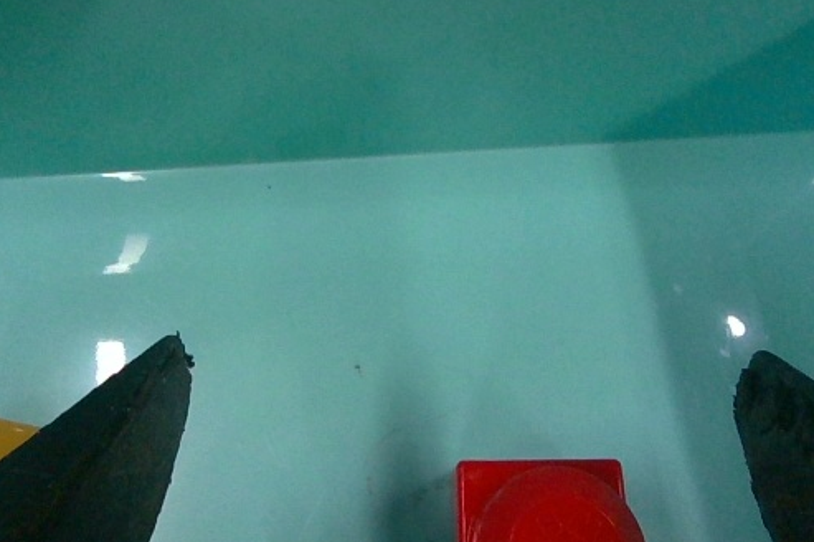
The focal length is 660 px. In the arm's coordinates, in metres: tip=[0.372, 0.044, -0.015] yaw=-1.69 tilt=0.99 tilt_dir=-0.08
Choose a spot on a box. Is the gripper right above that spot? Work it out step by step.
Box: at (362, 48)
Going straight down, the gripper lands at: (453, 431)
Offset right in the image ≈ -0.020 m
Offset up in the image ≈ 0.076 m
Image right, in the arm's axes = (cos(yaw), sin(yaw)) = (cos(-1.69), sin(-1.69)) = (-0.119, -0.993)
Image up, in the arm's axes = (-sin(yaw), cos(yaw)) = (0.993, -0.119)
Move = offset right * image right + offset up * image up = -0.020 * (-0.119, -0.993) + 0.076 * (0.993, -0.119) = (0.078, 0.011) m
New position = tip + move = (0.372, 0.044) + (0.078, 0.011) = (0.450, 0.055) m
Distance to move = sqrt(0.078^2 + 0.011^2) = 0.079 m
Lined up (within 0.02 m)? 0.079 >= 0.02, so no
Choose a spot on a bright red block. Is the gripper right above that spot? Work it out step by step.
Bright red block: at (550, 531)
Going straight down, the gripper lands at: (453, 431)
Offset right in the image ≈ 0.013 m
Offset up in the image ≈ -0.024 m
Image right, in the arm's axes = (cos(yaw), sin(yaw)) = (cos(-1.69), sin(-1.69)) = (-0.119, -0.993)
Image up, in the arm's axes = (-sin(yaw), cos(yaw)) = (0.993, -0.119)
Move = offset right * image right + offset up * image up = 0.013 * (-0.119, -0.993) + (-0.024) * (0.993, -0.119) = (-0.025, -0.010) m
New position = tip + move = (0.372, 0.044) + (-0.025, -0.010) = (0.347, 0.034) m
Distance to move = sqrt((-0.025)^2 + (-0.010)^2) = 0.027 m
Lined up (within 0.02 m)? 0.027 >= 0.02, so no
